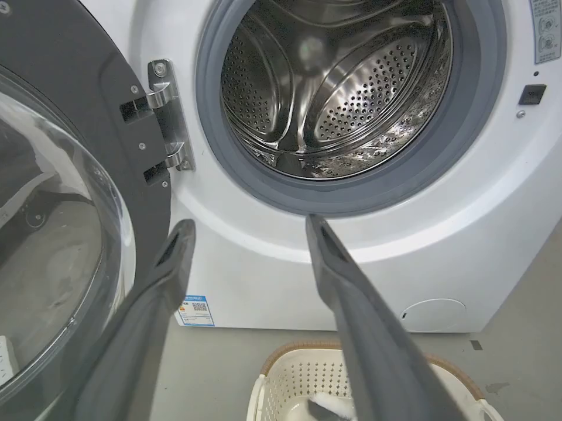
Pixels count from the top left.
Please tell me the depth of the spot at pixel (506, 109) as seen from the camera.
I'd say 0.34 meters.
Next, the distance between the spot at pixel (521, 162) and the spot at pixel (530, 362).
Close to 0.43 meters.
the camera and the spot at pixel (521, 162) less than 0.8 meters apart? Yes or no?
yes
